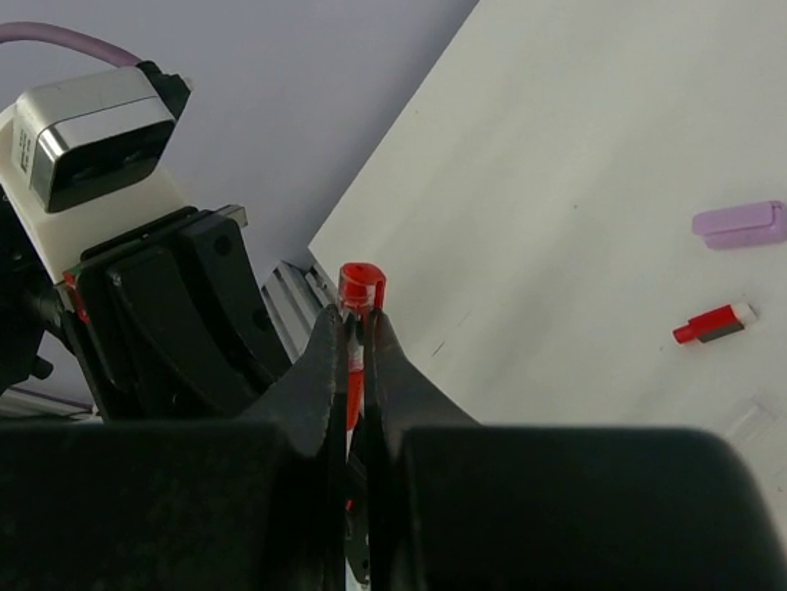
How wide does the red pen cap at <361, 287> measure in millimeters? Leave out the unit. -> 12
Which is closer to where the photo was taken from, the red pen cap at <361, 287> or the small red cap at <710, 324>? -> red pen cap
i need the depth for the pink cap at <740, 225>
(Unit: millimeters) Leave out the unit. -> 315
